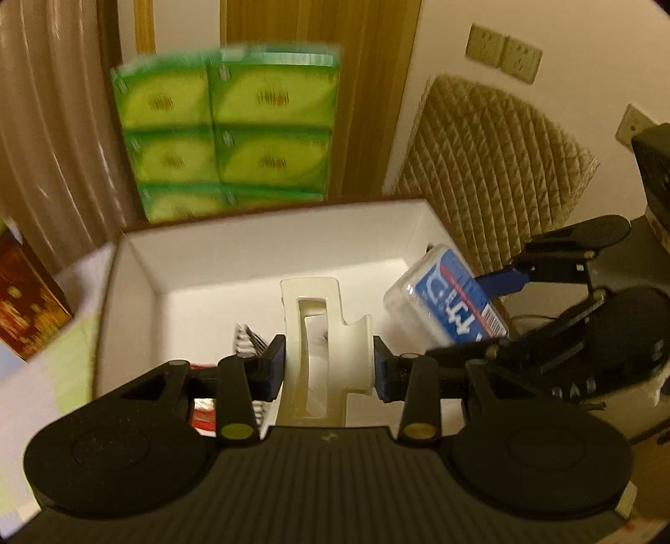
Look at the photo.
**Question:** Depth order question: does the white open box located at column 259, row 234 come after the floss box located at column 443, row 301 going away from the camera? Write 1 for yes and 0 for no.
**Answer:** 1

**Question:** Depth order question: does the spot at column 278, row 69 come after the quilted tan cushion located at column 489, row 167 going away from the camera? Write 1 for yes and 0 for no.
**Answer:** 0

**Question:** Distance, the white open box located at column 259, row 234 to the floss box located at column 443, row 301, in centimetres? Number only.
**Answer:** 21.1

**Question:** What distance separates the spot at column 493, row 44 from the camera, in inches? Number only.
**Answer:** 18.9

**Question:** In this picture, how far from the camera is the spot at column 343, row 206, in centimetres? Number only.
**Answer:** 32.1

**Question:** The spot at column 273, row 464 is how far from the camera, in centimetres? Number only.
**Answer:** 5.1

